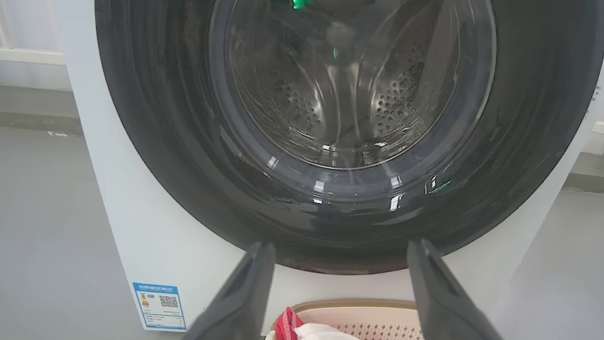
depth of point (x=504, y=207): 14.7 inches
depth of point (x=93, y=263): 29.7 inches
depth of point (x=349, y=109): 17.0 inches
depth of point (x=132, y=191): 17.8 inches
